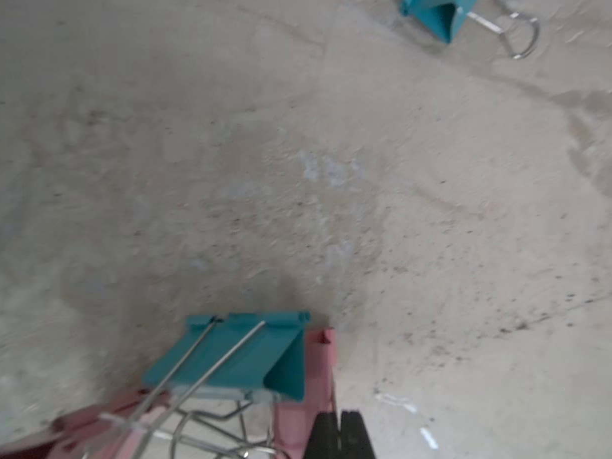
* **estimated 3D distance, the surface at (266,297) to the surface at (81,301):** 6 cm
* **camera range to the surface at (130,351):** 13 cm
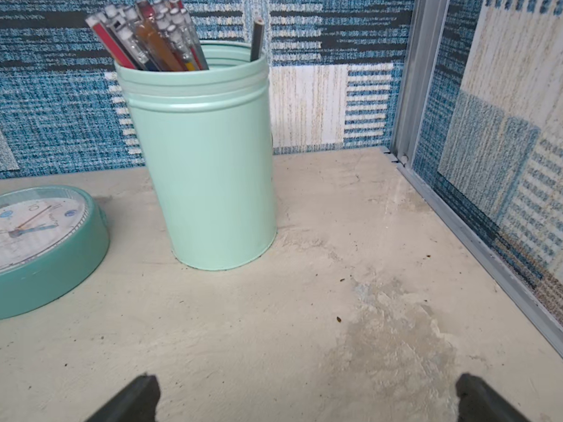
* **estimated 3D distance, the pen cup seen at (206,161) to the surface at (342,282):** 15 cm
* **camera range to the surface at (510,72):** 30 cm
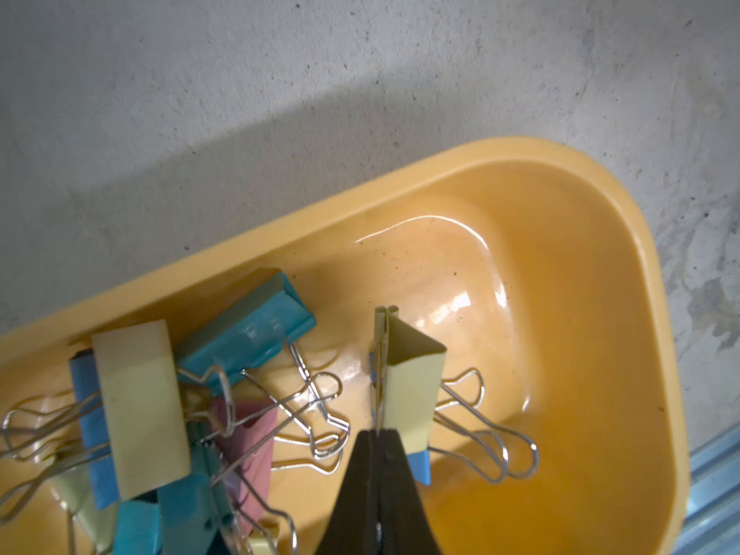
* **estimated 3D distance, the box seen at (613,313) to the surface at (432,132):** 9 cm
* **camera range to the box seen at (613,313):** 10 cm
